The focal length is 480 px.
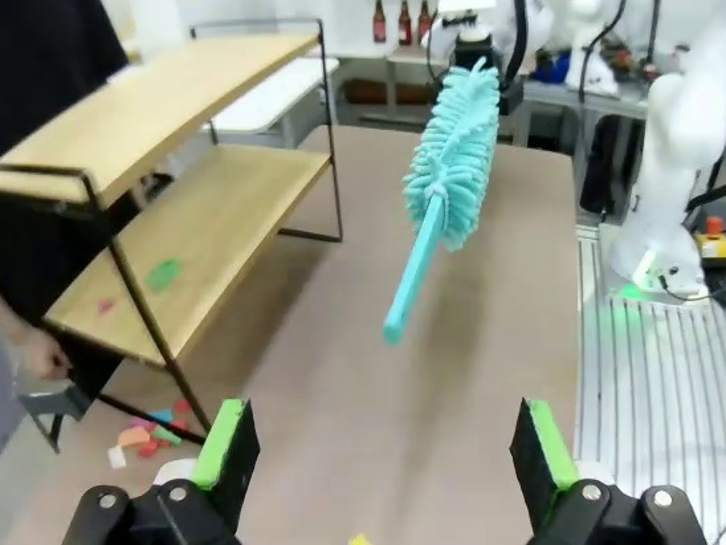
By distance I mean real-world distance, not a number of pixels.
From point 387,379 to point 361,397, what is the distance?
0.133ft

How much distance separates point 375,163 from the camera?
97.7 cm

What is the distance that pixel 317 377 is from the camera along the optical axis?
589 millimetres

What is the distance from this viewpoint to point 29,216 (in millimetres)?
611

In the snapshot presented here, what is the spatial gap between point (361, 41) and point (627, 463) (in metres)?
2.017

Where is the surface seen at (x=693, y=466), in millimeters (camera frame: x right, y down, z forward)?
(503, 298, 570)

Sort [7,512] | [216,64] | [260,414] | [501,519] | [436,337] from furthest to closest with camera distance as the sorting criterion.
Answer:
[7,512] → [436,337] → [260,414] → [216,64] → [501,519]

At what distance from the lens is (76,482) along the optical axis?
1.555 ft

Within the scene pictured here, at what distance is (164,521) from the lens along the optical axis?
3.54 inches

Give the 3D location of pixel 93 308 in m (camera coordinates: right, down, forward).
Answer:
(-0.294, 0.039, 0.467)

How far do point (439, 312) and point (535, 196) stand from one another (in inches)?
14.10

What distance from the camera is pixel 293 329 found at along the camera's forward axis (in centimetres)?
65.0

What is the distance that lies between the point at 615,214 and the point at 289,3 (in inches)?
70.65

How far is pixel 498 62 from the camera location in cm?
60.4

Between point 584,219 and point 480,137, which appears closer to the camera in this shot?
point 480,137

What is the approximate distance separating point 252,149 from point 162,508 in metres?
0.672

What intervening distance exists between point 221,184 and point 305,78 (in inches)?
36.20

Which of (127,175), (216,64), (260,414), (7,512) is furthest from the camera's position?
(7,512)

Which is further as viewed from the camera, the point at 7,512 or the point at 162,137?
the point at 7,512

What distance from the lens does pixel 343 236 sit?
79.8cm

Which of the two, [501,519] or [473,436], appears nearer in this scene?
[501,519]

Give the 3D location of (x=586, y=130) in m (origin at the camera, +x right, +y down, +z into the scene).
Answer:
(0.918, -0.586, 1.778)

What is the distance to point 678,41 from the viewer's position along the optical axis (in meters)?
2.338
